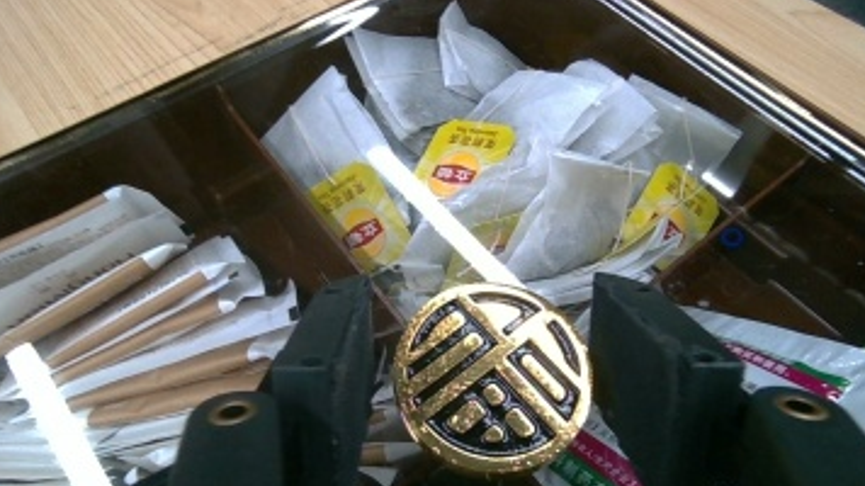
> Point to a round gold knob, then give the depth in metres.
(489, 380), 0.087 metres
